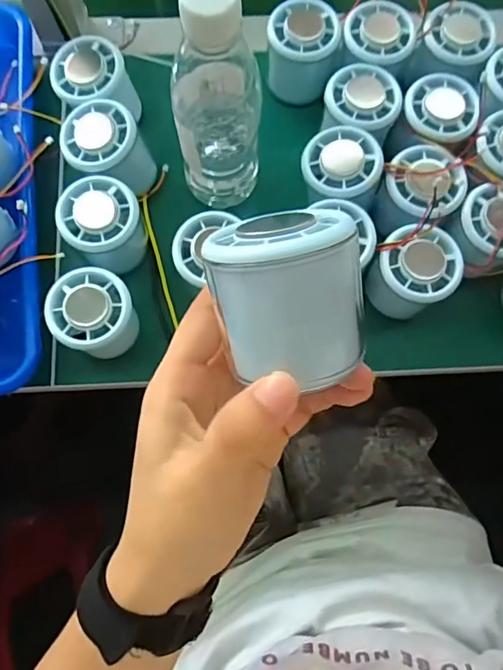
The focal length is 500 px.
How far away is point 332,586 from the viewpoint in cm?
40.4

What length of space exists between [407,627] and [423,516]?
11.5cm

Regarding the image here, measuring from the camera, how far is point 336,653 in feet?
1.106

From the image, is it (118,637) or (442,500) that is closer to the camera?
(118,637)

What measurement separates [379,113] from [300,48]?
82 mm

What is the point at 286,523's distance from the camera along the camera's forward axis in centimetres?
56.9

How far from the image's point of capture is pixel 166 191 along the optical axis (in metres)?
0.417

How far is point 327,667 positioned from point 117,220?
330mm

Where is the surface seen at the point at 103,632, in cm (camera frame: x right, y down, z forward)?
(-6.4, 12.9, 21.5)

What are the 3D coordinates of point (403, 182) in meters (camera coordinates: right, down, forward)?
(0.111, -0.111, 0.364)

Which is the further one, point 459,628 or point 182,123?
point 459,628

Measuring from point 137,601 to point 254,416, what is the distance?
108 millimetres

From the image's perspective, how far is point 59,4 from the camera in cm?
39.1

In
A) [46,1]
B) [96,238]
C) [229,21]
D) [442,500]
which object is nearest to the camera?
[229,21]

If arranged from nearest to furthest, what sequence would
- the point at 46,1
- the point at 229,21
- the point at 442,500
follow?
the point at 229,21 < the point at 46,1 < the point at 442,500

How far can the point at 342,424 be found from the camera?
56.1 centimetres

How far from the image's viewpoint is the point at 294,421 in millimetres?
234

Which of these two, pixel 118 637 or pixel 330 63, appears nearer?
pixel 118 637

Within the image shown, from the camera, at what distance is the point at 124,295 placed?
0.339 meters

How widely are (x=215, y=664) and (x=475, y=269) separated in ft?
1.195

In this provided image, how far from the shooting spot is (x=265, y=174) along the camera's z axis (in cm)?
46.2

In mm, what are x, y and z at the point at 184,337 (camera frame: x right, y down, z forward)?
(-29, 1, 217)

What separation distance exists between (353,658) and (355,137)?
361mm
